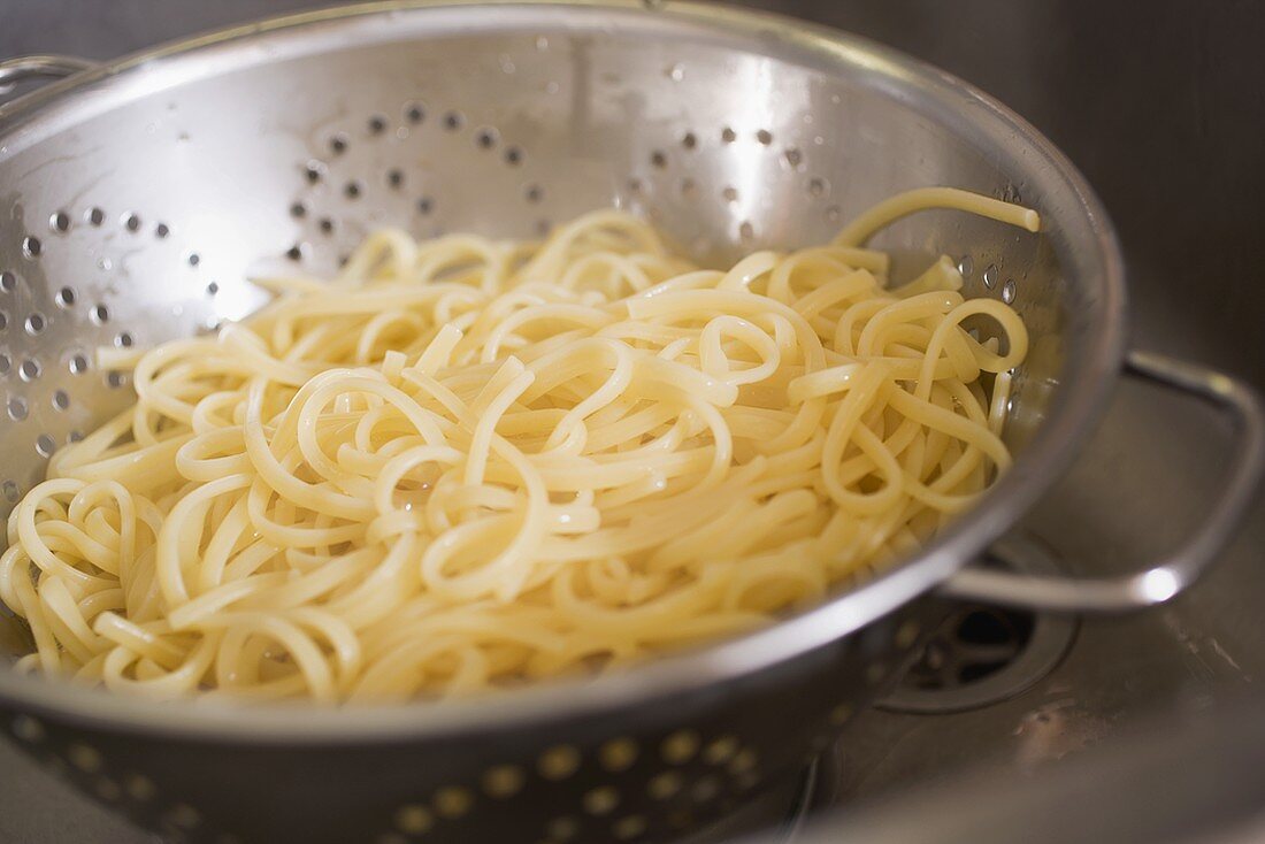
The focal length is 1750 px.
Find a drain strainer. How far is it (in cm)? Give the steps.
Position in the image: (986, 650)
Edge pixels: (892, 710), (1057, 574)
Size in pixels = √((1057 - 892)² + (710 - 574)²) = 214 px
Real size ≈ 6.8 cm
Depth = focal length × real size / size in pixels = 1750 × 6.8 / 214 = 55.6 cm
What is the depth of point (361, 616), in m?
0.470
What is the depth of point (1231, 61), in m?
0.589
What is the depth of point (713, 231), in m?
0.603
